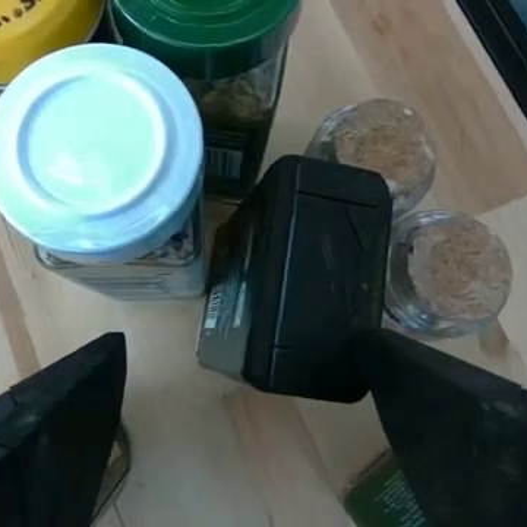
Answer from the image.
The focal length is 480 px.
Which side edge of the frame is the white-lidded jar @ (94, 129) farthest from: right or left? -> right
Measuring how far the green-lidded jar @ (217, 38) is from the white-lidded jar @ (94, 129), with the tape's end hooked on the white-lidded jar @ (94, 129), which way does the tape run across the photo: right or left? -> right
